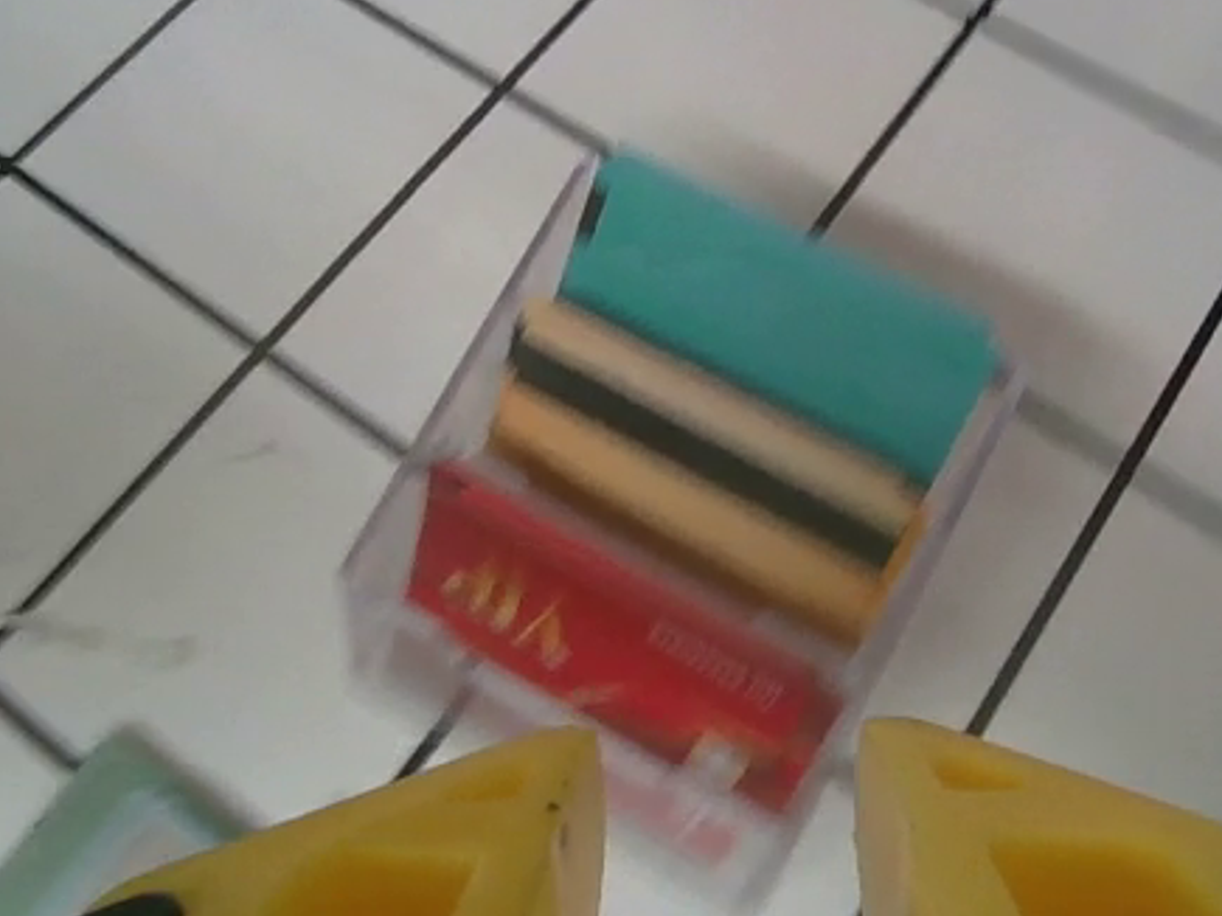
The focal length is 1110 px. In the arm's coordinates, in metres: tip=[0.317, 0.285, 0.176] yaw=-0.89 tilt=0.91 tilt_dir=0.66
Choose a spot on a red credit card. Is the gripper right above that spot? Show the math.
Red credit card: pixel (518, 583)
Going straight down, the gripper lands at: (720, 849)
Error right in the image ~ -0.040 m
Error up in the image ~ 0.049 m
Image right, in the arm's axes = (cos(yaw), sin(yaw)) = (cos(-0.89), sin(-0.89)) = (0.629, -0.777)
Image up, in the arm's axes = (-sin(yaw), cos(yaw)) = (0.777, 0.629)
Move = error right * image right + error up * image up = -0.040 * (0.629, -0.777) + 0.049 * (0.777, 0.629) = (0.013, 0.062) m
New position = tip + move = (0.317, 0.285) + (0.013, 0.062) = (0.330, 0.347) m
Distance to move = sqrt(0.013**2 + 0.062**2) = 0.063 m
Lined up (within 0.02 m)? 0.063 >= 0.02, so no
